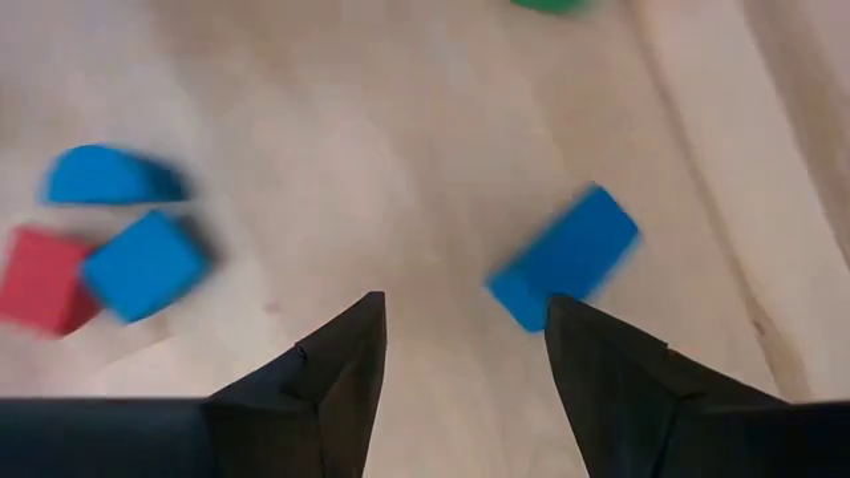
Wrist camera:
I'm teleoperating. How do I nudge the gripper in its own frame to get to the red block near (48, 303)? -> 15.7 cm to the left, 2.2 cm down and 4.9 cm forward.
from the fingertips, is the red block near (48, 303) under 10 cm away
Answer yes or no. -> No.
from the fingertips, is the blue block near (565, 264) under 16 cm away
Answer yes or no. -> Yes.
